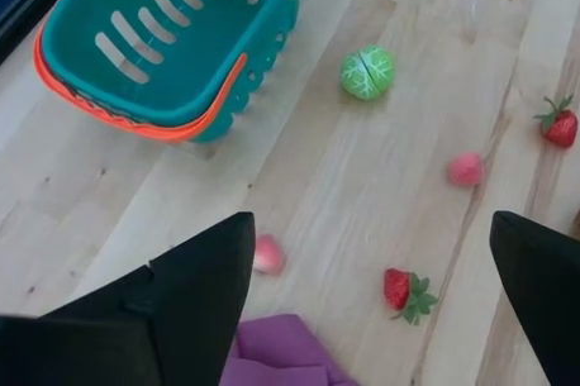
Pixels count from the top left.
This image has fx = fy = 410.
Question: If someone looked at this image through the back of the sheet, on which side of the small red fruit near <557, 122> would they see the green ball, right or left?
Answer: Right.

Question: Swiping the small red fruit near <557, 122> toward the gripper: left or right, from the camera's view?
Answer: Left.

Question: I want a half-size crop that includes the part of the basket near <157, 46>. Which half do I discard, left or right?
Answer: Right.

